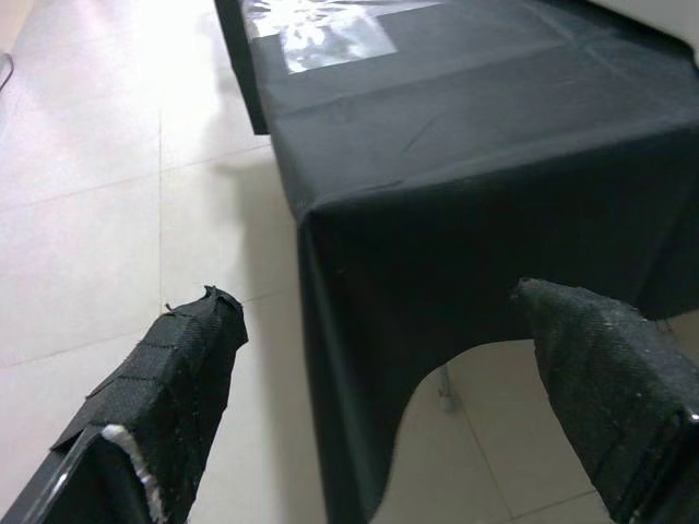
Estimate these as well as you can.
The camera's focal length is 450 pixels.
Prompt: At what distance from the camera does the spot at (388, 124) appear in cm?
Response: 21.3 centimetres.

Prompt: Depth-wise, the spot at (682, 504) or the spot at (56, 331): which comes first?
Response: The spot at (682, 504).

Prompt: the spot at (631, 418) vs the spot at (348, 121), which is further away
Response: The spot at (348, 121).

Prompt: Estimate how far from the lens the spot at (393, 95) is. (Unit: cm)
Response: 22.8 centimetres.

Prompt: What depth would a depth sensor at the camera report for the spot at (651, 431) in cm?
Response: 6.3 centimetres.

